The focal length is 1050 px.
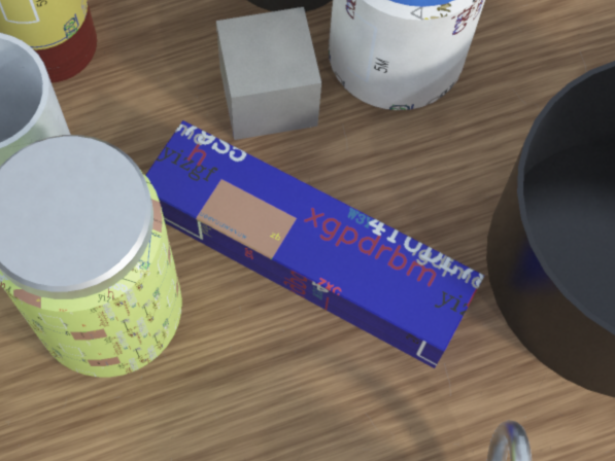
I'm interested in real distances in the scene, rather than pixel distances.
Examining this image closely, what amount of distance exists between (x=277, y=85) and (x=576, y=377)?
235 millimetres

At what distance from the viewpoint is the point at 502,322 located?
2.008 feet

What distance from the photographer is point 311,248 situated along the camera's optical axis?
1.920 ft

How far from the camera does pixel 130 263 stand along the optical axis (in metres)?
0.469

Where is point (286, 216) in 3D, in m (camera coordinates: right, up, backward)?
(-0.012, 0.008, -0.592)

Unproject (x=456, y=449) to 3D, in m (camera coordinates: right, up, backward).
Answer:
(0.083, -0.121, -0.583)

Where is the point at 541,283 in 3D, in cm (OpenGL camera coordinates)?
(11.8, -2.7, -53.5)

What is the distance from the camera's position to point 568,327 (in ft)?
1.775

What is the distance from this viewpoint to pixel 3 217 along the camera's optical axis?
1.540ft

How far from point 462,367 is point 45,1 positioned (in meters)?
0.315

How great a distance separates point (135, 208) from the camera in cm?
47.3

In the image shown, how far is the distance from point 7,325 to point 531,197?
32.0cm

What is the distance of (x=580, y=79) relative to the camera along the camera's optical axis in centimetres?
56.5

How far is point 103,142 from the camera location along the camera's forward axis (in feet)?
1.593

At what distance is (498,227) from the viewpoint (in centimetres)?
59.3
